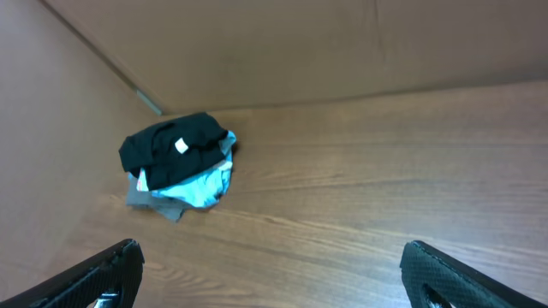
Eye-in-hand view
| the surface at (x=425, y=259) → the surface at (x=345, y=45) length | 626 millimeters. |
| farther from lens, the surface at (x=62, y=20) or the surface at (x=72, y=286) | The surface at (x=62, y=20). |
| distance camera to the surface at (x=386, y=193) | 556 millimeters. |
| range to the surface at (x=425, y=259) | 82 millimeters. |
